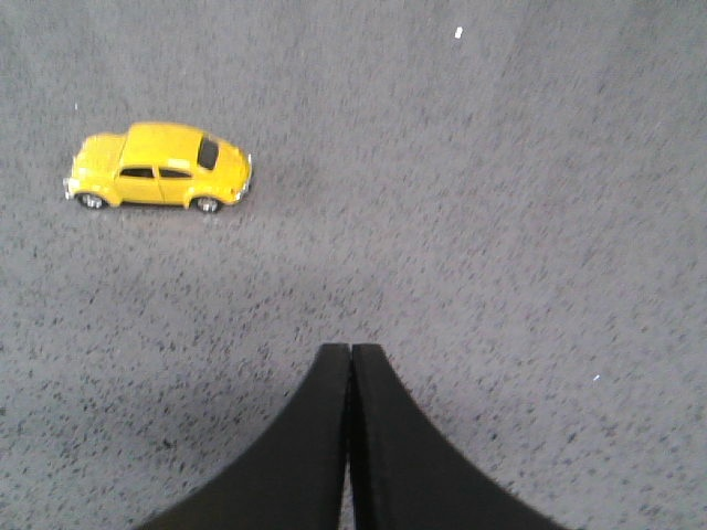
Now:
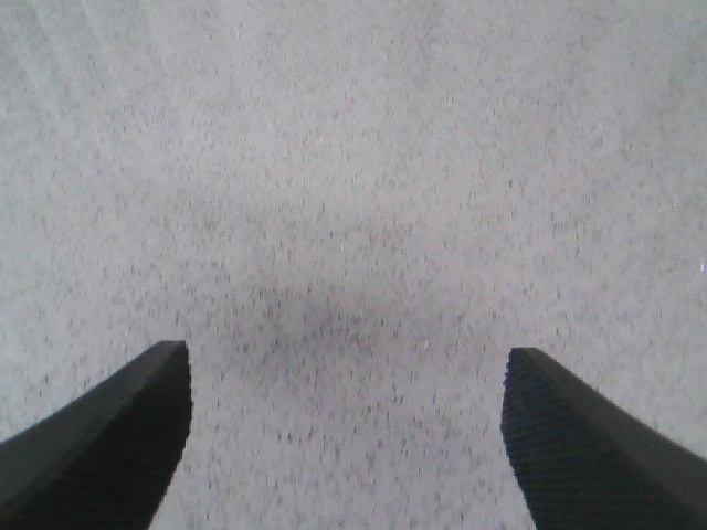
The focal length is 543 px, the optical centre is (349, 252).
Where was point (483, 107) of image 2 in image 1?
[346, 26]
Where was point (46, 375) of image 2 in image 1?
out of view
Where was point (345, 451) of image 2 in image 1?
[234, 346]
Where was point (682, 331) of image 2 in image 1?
[558, 189]
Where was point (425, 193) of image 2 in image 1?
[297, 104]
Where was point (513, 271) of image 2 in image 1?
[392, 160]
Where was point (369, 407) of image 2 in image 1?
[257, 302]
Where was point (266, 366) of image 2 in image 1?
[140, 281]
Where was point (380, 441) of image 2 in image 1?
[271, 330]
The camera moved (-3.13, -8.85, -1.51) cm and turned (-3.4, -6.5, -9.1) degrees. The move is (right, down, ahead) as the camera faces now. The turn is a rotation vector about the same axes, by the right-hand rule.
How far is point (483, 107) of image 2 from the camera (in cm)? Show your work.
Match in image 1: (346, 26)
Lens distortion: small
Without the rotation = (346, 26) rotated by (3.4, 6.5, 9.1) degrees = (448, -8)
Disparity in y = -8 - 107 = -115 px
Pixels from centre = -8 - 252 = -260 px
Depth = (focal length · move down - pixels from centre · move ahead) / disparity = (543 · (-8.85) - (-260) · (-1.51)) / (-115) = (-4805.55 - 392.6) / (-115) = -5198.15 / (-115) = 45.2 cm
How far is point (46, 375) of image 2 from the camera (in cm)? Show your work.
Match in image 1: out of view, so can't triangulate
Depth ≈ 33.0 cm
